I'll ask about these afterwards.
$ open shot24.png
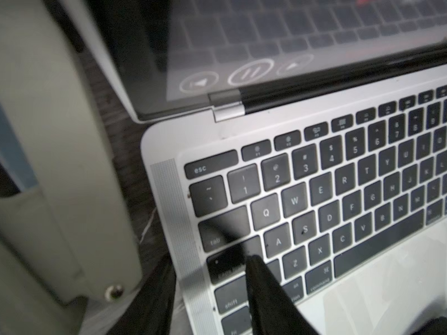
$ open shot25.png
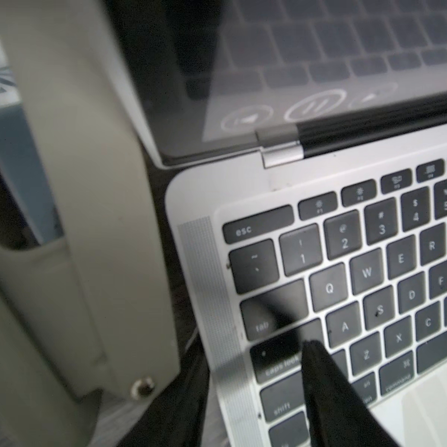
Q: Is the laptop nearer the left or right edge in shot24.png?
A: Right.
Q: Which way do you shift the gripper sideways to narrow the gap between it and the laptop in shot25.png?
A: Right.
